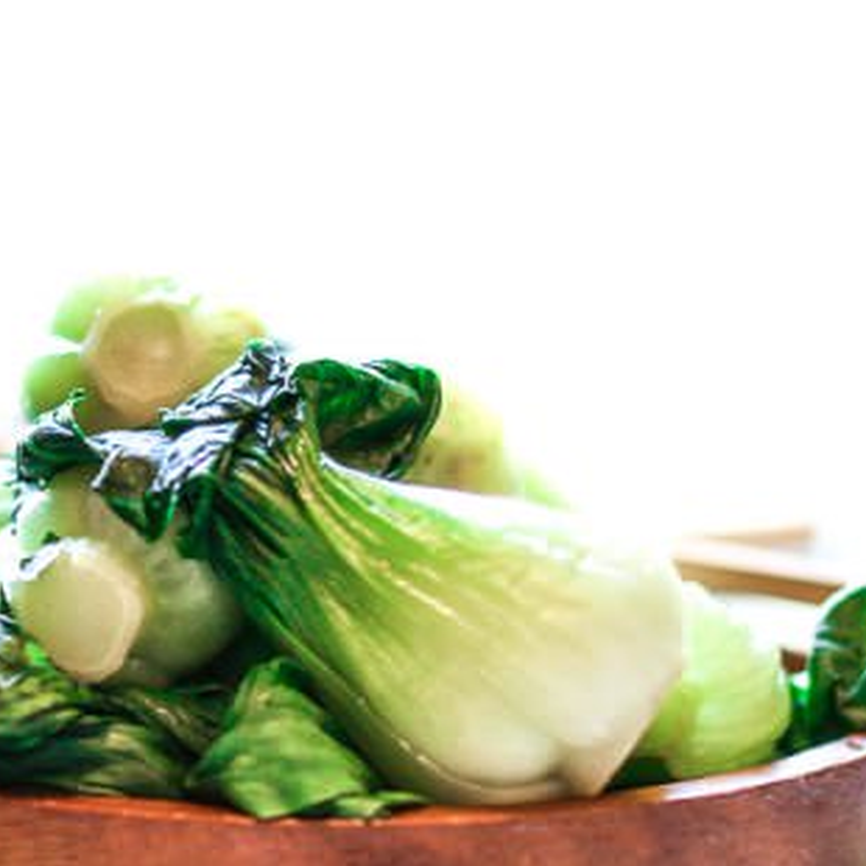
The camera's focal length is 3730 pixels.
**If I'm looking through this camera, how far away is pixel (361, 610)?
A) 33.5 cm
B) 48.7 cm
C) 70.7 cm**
B

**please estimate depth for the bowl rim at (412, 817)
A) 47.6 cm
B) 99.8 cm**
A

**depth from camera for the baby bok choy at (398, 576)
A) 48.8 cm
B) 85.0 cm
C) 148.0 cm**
A

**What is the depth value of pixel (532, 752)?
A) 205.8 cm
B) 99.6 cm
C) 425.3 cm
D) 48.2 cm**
D

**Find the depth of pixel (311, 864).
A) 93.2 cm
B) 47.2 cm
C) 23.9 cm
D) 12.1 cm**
B

